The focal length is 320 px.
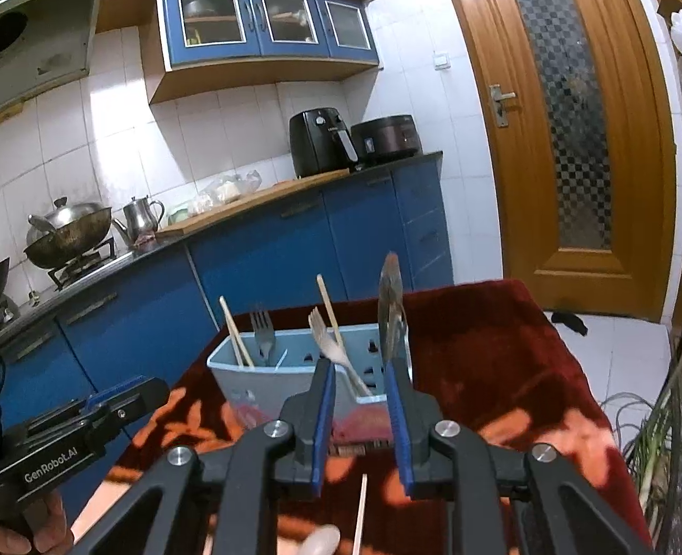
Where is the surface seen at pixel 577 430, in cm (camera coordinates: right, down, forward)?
(21.7, 14.1, 21.3)

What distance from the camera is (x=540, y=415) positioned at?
257mm

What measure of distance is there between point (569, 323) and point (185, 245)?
1.473 meters

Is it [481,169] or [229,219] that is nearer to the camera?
[229,219]

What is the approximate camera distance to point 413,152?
1.428m

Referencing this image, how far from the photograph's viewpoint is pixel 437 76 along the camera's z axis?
1256 mm

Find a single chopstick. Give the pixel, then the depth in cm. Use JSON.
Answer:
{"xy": [359, 526], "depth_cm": 19.9}

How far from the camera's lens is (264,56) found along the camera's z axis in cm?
98.0

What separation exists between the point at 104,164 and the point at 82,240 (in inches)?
17.82

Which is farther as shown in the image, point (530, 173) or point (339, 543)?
point (530, 173)

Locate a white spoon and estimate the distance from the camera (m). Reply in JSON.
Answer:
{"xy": [318, 547], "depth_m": 0.182}

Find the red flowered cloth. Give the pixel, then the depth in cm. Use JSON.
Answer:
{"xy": [505, 353], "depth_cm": 34.2}

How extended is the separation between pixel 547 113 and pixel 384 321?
1.244 metres

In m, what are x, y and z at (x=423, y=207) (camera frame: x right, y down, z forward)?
(0.375, -0.325, 1.423)

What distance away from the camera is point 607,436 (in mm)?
189

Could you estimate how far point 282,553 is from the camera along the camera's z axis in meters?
0.189

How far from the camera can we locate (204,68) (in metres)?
0.868

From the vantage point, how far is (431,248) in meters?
1.502

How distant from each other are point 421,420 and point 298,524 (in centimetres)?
22.3

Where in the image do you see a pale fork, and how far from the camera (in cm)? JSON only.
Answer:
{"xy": [329, 342], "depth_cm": 28.9}

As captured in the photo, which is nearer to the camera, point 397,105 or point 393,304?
point 393,304
